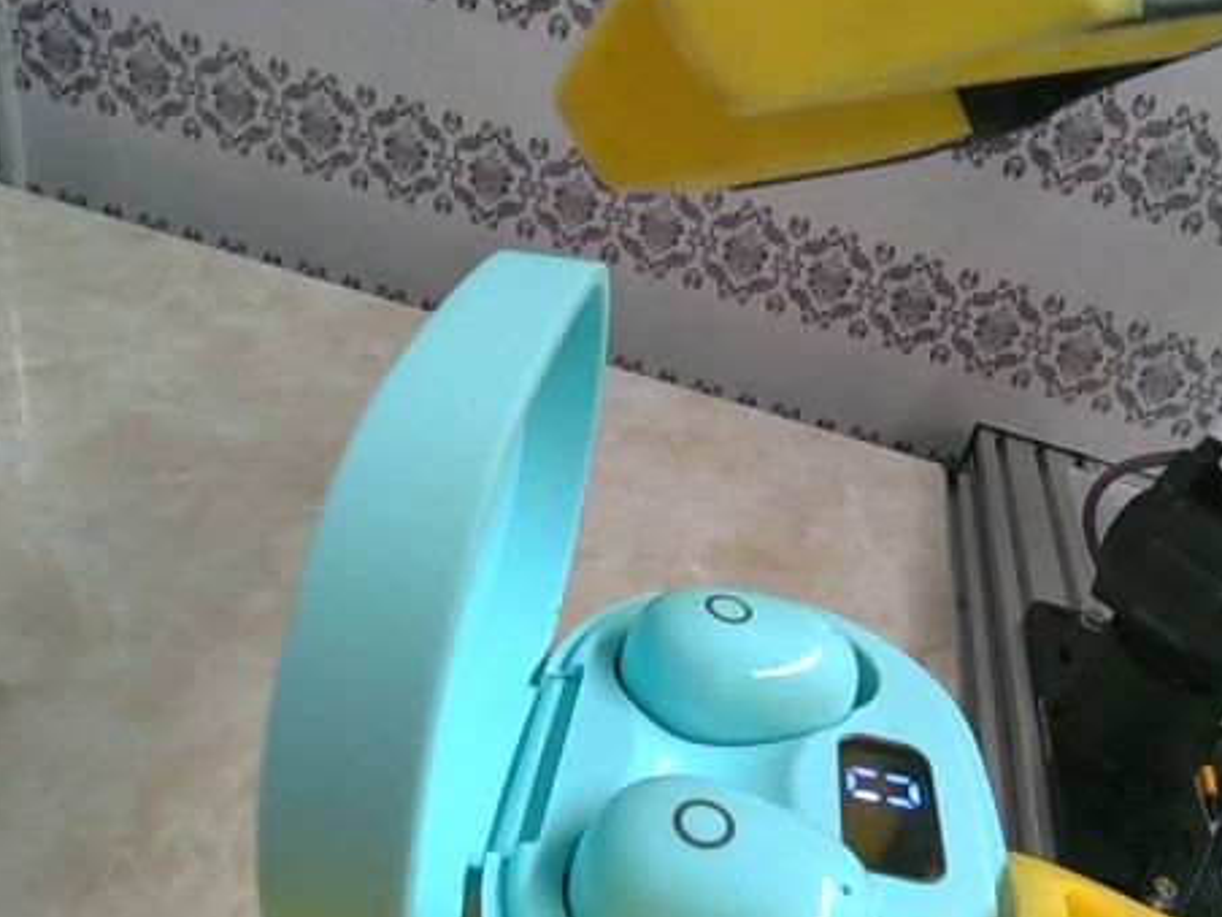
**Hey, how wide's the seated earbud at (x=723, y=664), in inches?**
0.5 in

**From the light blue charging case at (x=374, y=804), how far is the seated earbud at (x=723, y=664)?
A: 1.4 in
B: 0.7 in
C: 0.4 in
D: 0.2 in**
A

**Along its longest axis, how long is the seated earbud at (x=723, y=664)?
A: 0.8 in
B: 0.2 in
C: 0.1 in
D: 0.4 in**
A

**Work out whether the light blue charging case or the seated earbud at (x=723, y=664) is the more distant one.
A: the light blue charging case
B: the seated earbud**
B

